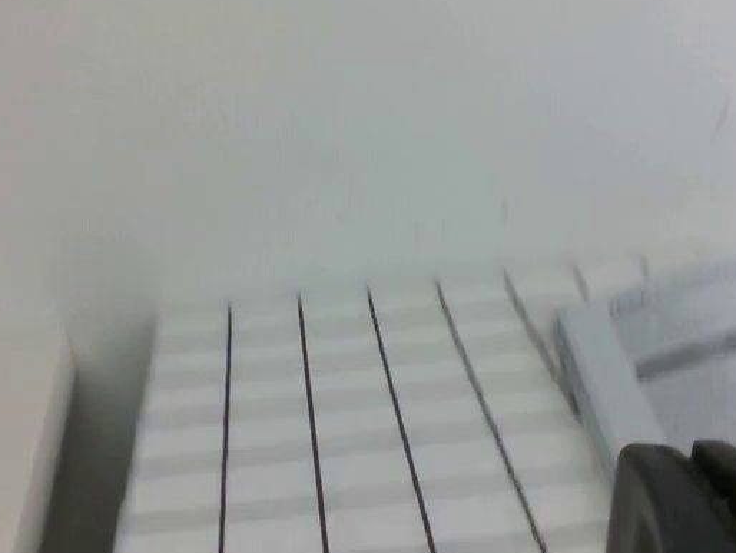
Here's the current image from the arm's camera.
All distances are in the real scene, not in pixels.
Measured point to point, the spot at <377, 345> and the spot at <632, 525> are 463 millimeters apart.
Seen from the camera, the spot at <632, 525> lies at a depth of 104 millimeters.
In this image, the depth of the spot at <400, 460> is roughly 465 millimeters.
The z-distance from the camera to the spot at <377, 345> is 567 millimeters.
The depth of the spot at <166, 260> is 593 millimeters.
